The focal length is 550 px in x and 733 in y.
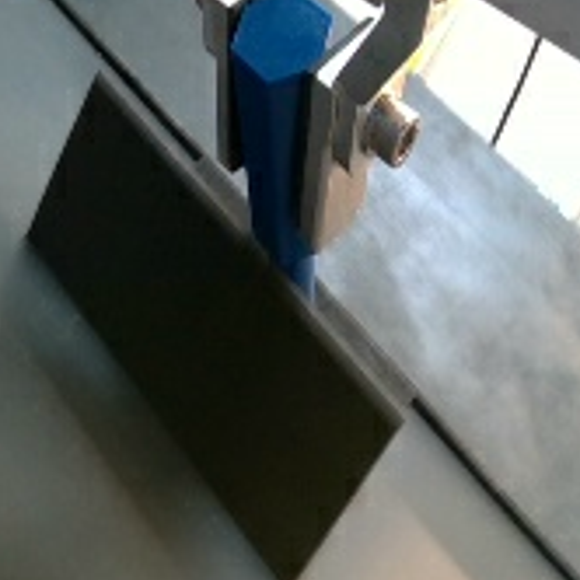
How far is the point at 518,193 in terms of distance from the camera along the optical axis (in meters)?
0.45

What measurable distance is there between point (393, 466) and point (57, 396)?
0.581 feet

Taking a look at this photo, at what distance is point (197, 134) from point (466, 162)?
219 mm

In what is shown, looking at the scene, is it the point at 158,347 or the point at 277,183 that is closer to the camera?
the point at 277,183

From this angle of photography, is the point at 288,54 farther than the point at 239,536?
No

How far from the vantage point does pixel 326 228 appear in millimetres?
134

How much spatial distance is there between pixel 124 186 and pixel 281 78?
66 millimetres

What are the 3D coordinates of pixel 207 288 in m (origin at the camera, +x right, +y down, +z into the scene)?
(-0.023, 0.000, 0.154)

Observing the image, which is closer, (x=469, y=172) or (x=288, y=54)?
(x=288, y=54)

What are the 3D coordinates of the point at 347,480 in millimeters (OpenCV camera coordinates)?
(15, 37, 142)

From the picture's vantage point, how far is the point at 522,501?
34.9 cm

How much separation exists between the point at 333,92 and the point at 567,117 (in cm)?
53.7

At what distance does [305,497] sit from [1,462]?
7.5 centimetres

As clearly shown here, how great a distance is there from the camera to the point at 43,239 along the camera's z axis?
17.3 centimetres

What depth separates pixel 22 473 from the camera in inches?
4.41

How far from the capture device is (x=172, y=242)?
0.16 meters

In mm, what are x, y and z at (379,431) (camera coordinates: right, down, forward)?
(22, 27, 139)

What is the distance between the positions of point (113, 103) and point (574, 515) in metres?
0.33

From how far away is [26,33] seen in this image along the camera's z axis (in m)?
0.34

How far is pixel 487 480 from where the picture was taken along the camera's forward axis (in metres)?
0.35

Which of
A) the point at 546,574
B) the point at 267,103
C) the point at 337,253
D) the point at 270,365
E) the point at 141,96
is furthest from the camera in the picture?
the point at 141,96

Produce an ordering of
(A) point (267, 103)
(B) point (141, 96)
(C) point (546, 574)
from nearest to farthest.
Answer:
(A) point (267, 103)
(C) point (546, 574)
(B) point (141, 96)

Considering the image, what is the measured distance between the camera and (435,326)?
38.8cm
